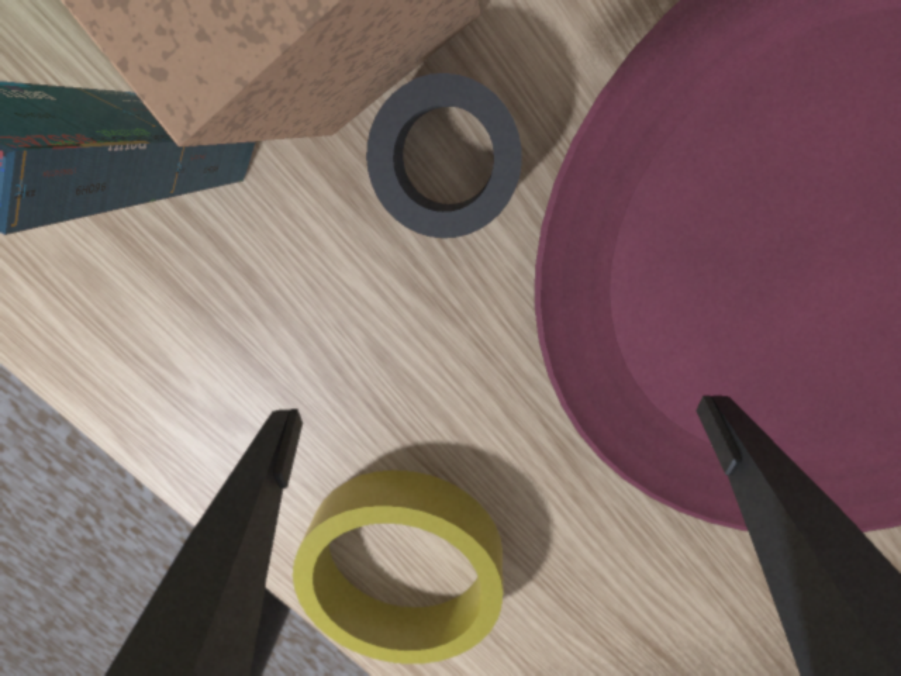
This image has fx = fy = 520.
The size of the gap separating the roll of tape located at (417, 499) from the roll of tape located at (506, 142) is 11.0cm.
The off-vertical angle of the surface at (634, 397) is 69°.
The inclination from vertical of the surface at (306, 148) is 90°.
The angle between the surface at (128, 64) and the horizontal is 0°.
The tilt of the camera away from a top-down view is 23°.
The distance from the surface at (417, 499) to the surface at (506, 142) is 14.3cm.
